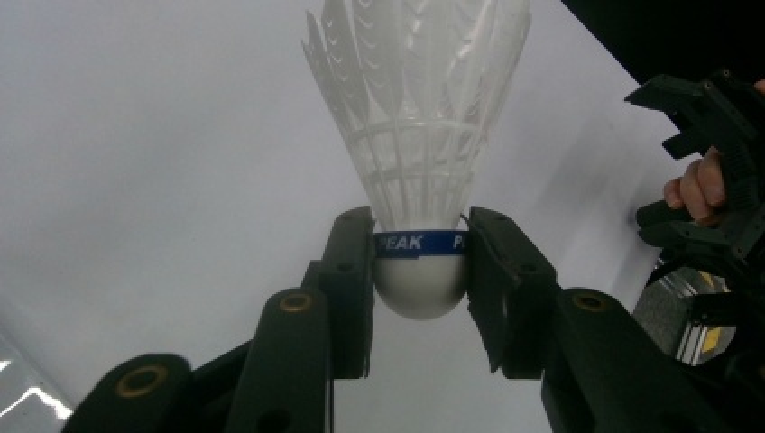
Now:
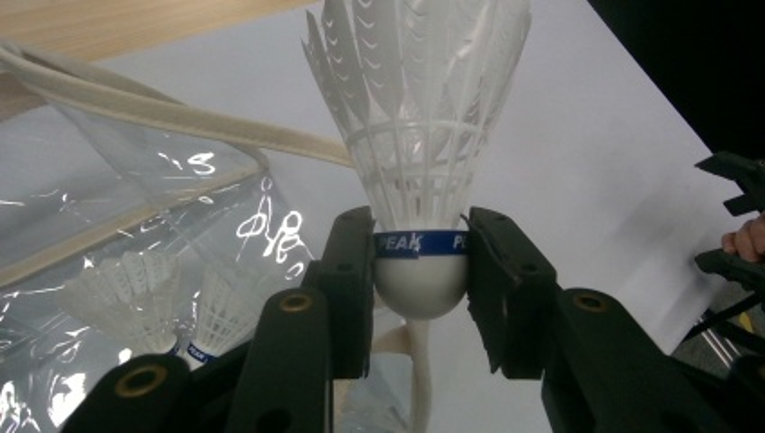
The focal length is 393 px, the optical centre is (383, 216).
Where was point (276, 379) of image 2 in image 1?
on the gripper
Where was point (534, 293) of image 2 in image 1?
on the gripper
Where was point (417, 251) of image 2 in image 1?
moved
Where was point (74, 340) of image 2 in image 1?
out of view
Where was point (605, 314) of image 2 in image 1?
on the gripper
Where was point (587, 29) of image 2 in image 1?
out of view
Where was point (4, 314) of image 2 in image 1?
out of view
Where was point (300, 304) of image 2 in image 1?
on the gripper
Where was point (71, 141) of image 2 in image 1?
out of view
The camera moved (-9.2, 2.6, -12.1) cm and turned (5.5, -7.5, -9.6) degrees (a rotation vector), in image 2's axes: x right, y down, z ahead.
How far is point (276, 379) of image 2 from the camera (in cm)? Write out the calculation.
In image 1: it moves with the camera, so can't triangulate
Depth ≈ 5.4 cm
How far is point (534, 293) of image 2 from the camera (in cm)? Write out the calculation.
In image 1: it moves with the camera, so can't triangulate
Depth ≈ 7.5 cm
